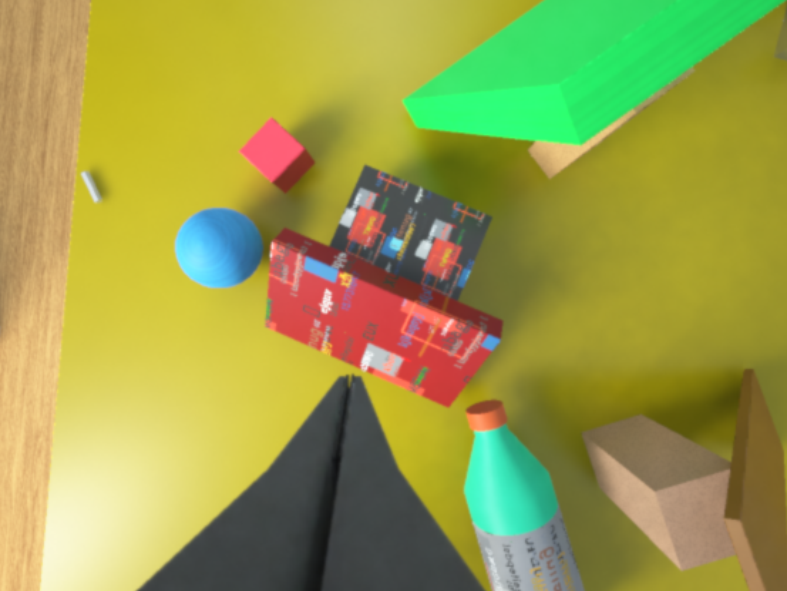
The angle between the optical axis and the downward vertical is 2 degrees.
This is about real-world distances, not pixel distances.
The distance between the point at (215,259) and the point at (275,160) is 4 in.
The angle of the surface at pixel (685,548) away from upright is 90 degrees.
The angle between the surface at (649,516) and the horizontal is 90 degrees.
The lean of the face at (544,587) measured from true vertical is 87 degrees.
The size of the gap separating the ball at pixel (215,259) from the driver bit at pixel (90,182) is 4 in.
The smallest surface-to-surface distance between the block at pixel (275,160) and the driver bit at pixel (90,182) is 6 in.
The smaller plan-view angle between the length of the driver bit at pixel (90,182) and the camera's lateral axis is 62 degrees.
